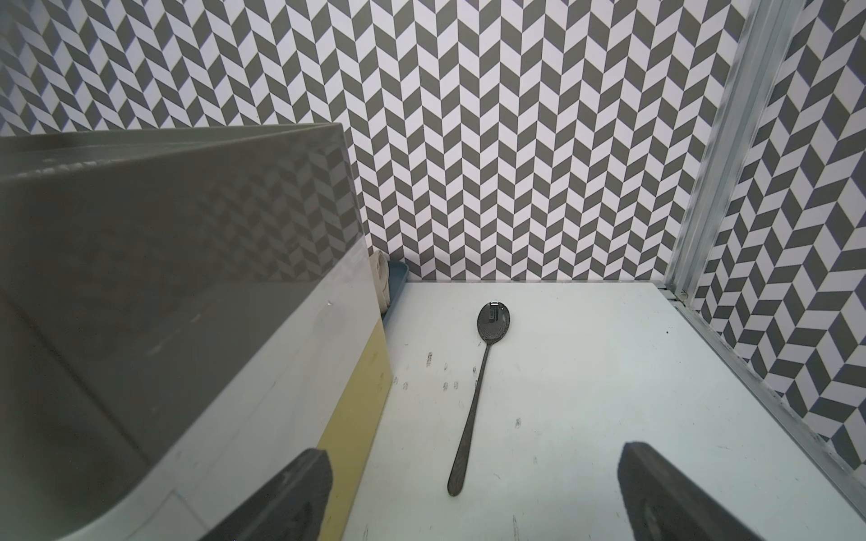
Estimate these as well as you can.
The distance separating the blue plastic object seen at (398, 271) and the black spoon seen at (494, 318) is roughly 8.5 inches.
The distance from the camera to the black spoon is 16.4 inches.
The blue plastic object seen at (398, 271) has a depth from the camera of 21.6 inches.
